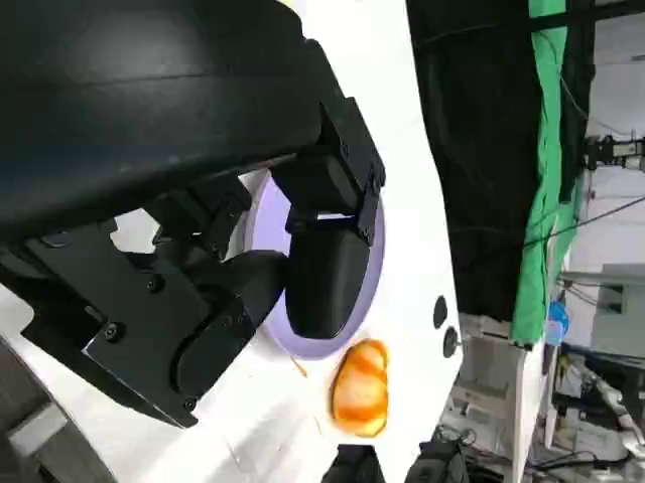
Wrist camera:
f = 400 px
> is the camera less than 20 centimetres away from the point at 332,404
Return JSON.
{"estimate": false}
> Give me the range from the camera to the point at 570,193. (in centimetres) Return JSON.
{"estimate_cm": 112.6}
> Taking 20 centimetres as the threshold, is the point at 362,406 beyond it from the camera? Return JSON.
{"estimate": true}
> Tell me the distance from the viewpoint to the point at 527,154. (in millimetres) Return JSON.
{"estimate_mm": 820}
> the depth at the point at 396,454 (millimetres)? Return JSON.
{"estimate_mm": 547}
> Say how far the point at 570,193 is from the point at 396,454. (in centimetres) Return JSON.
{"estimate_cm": 94.1}
